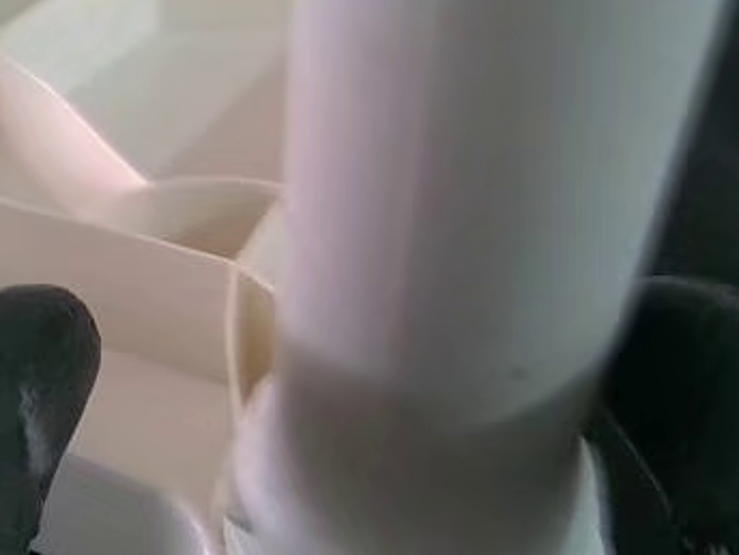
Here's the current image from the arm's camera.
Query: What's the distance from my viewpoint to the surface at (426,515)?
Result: Estimated at 3.2 inches.
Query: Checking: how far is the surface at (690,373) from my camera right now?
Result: The camera is 3.1 inches from the surface at (690,373).
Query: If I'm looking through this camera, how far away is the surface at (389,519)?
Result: The camera is 3.2 inches from the surface at (389,519).
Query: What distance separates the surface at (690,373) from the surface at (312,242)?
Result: Around 1.4 inches, point to point.
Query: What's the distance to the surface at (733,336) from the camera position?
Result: Estimated at 3.0 inches.
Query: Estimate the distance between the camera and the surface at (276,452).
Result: Depth: 3.4 inches.
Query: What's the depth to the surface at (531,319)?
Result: About 2.8 inches.
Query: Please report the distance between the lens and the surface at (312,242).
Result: The camera is 2.9 inches from the surface at (312,242).
